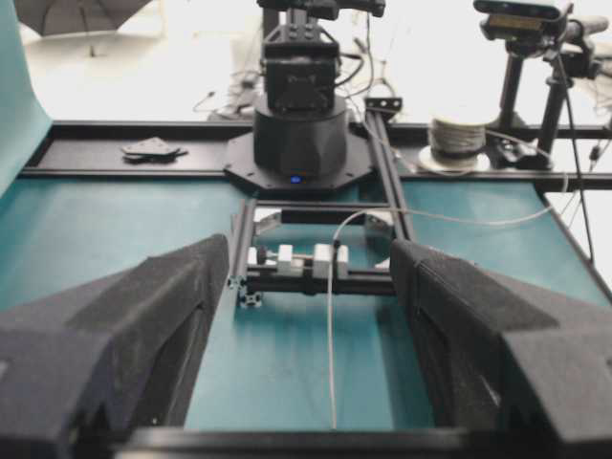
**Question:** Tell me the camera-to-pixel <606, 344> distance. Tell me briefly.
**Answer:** Somewhere near 9.0 centimetres.

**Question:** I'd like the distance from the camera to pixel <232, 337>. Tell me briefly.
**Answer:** 55.3 centimetres from the camera.

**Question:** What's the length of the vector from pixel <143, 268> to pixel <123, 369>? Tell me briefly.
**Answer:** Best guess: 3.7 centimetres.

